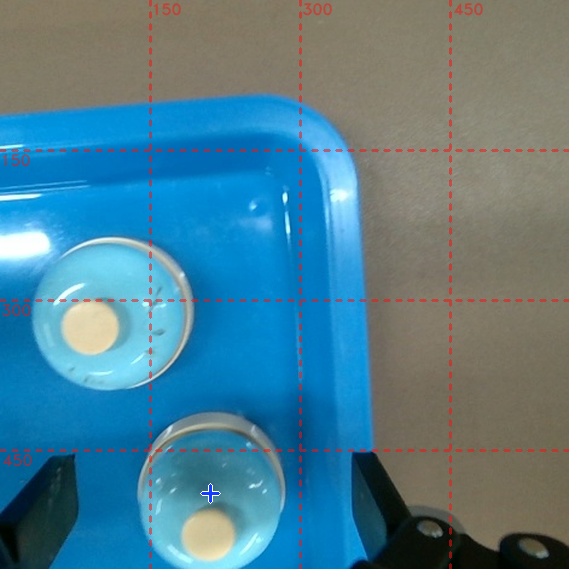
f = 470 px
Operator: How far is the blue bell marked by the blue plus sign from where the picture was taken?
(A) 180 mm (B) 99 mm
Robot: (A) 180 mm
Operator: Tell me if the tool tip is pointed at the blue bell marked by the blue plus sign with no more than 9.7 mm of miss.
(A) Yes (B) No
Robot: (B) No
